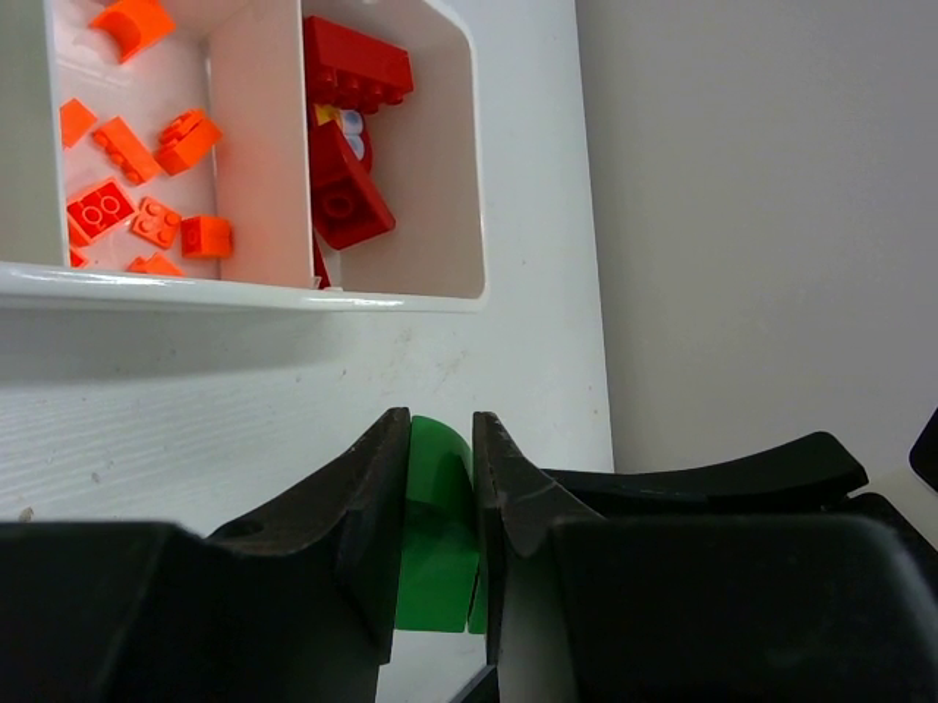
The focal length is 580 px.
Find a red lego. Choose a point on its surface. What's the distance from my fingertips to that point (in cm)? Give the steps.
Where the fingertips would meet: at (449, 422), depth: about 14.9 cm
Red lego: at (356, 72), depth: about 25.0 cm
Ahead = object depth - fingertip depth = 25.0 - 14.9 = 10.1 cm
Right of the fingertips: about -4.5 cm
Down from the fingertips: about -14.2 cm
Total distance = sqrt(ahead^2 + right^2 + down^2) = sqrt(10.1^2 + (-4.5)^2 + (-14.2)^2) = 18.0 cm
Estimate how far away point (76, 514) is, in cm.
21.3
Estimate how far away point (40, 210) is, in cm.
15.9
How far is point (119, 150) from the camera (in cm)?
21.8
